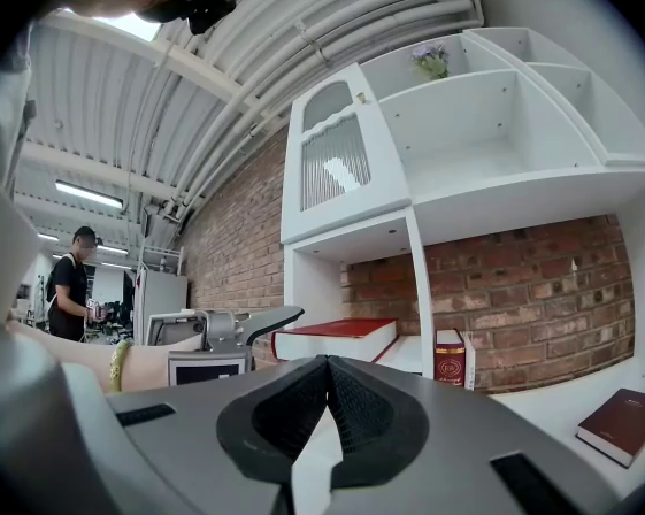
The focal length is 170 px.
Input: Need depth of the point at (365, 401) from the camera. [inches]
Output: 2.5
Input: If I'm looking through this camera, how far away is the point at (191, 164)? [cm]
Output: 146.4
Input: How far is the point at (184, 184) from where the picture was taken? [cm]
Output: 174.7
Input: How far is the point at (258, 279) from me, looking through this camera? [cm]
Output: 99.2
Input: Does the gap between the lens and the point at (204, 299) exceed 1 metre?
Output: Yes
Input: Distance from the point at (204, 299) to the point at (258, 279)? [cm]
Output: 99.3
